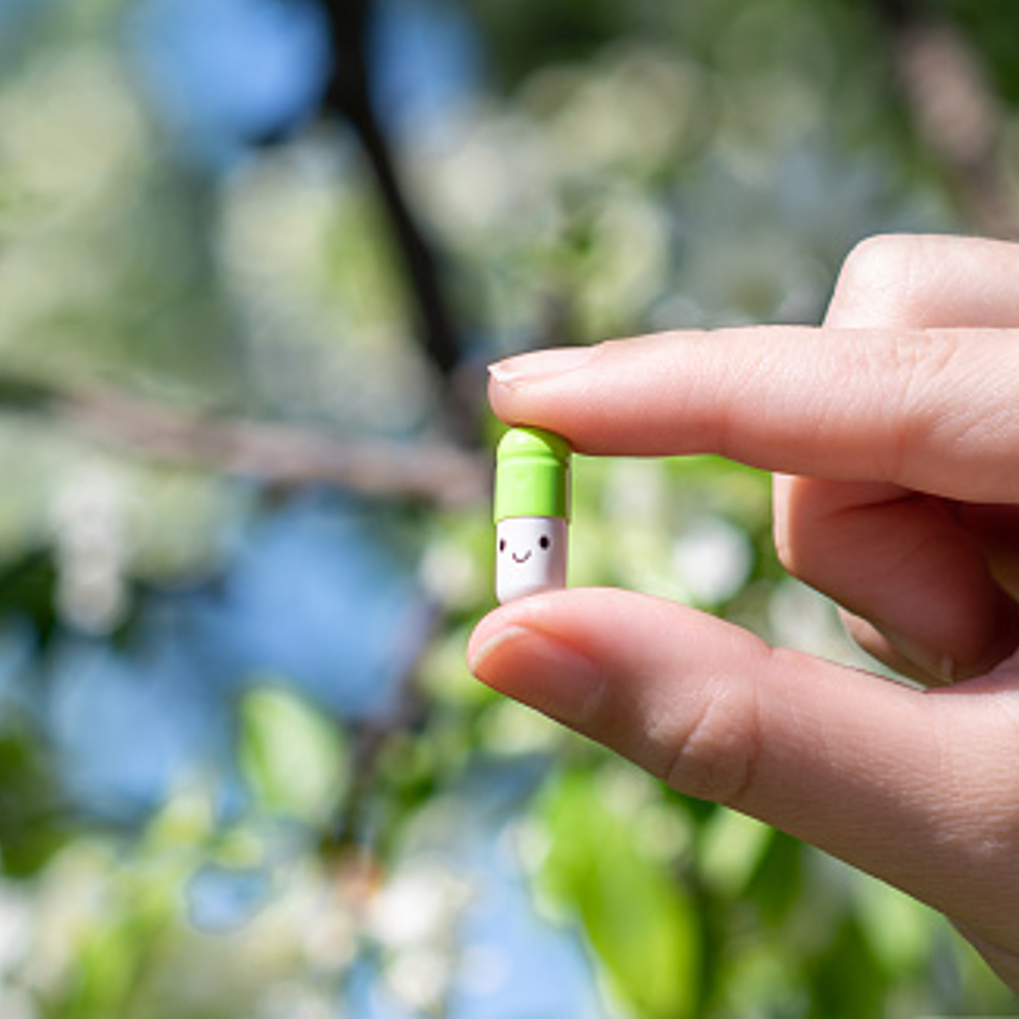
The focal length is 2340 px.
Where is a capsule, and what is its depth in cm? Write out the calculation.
Location: (532, 514)
Endpoints: (529, 595), (532, 429)
Span in the image = √((532 − 529)² + (595 − 429)²) = 166 px
Real span ≈ 1.7 cm
Depth = focal length × real span ÷ span in the image = 2340 × 1.7 ÷ 166 = 24.0 cm
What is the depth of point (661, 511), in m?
0.340
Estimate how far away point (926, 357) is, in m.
0.222
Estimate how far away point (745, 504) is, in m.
0.342
